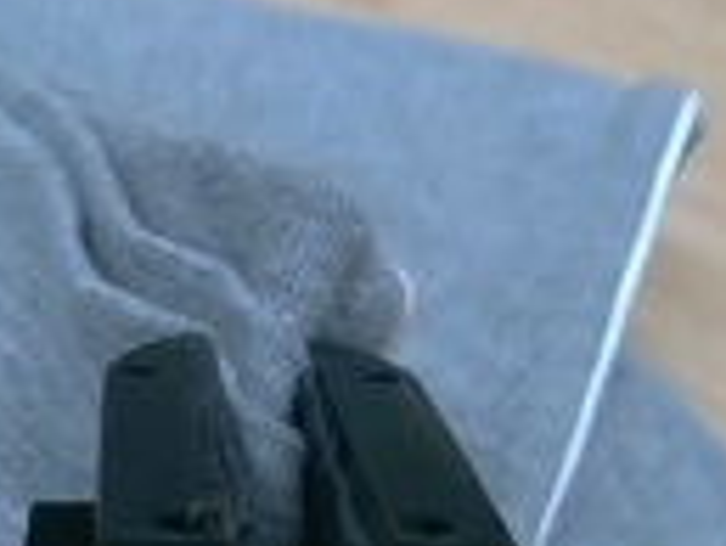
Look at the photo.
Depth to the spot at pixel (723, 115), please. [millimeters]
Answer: 266
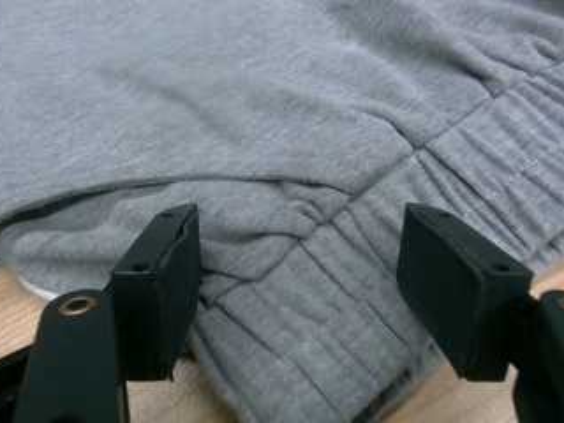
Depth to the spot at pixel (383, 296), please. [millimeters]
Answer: 93
